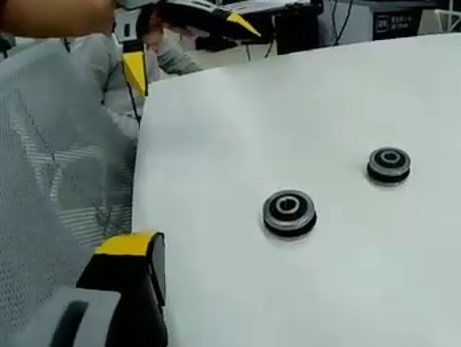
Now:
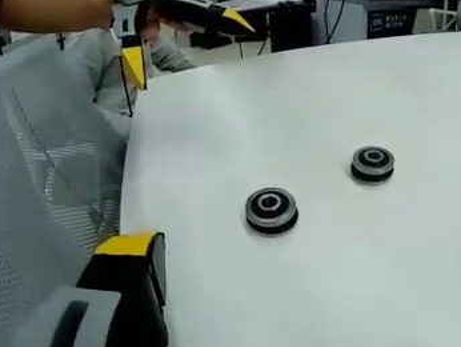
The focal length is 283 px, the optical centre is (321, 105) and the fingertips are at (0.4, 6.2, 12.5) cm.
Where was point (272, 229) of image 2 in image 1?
[290, 232]
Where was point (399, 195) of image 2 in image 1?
[414, 196]
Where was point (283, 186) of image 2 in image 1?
[301, 188]
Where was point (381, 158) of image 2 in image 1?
[397, 159]
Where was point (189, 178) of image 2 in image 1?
[200, 181]
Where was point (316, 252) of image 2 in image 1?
[331, 255]
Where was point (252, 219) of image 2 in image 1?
[270, 222]
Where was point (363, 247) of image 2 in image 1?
[380, 248]
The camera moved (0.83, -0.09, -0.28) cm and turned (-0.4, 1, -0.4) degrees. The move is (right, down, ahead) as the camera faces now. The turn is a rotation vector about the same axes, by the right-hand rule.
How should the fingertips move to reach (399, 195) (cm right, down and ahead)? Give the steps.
Match in image 1: (414, 196)
Lens distortion: too large to triangulate
Depth by eye ≈ 24.6 cm
Right of the camera ≈ 7.1 cm
Down from the camera ≈ 8.3 cm
From the fingertips = (right, down, depth) - fingertips = (7.1, 8.3, 24.6) - (0.4, 6.2, 12.5) = (6.7, 2.1, 12.1) cm
Between the fingers? no
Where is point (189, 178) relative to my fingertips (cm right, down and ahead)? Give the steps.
Match in image 1: (200, 181)
Lens distortion: too large to triangulate
Depth by eye ≈ 26.5 cm
Right of the camera ≈ -13.7 cm
Down from the camera ≈ 7.5 cm
From the fingertips = (right, down, depth) - fingertips = (-13.7, 7.5, 26.5) - (0.4, 6.2, 12.5) = (-14.1, 1.3, 14.0) cm
Between the fingers? no
